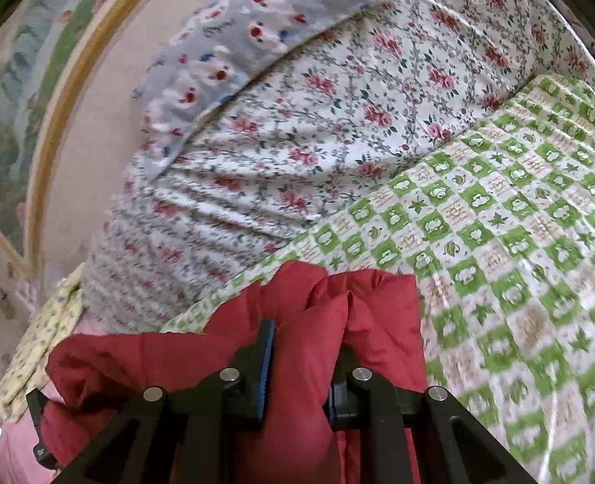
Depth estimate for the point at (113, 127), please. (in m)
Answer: 0.561
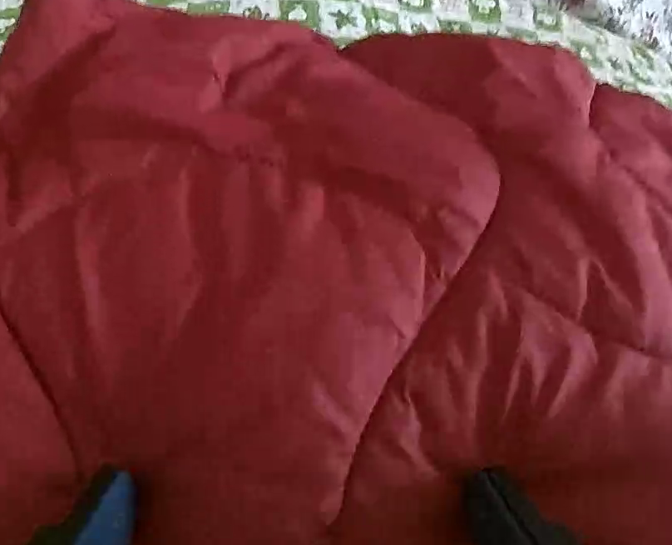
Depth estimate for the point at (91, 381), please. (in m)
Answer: 0.105
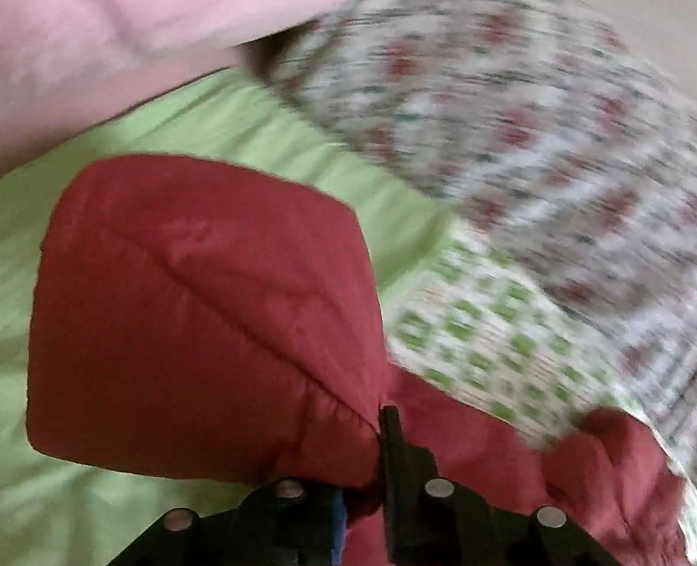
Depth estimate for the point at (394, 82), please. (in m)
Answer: 0.370
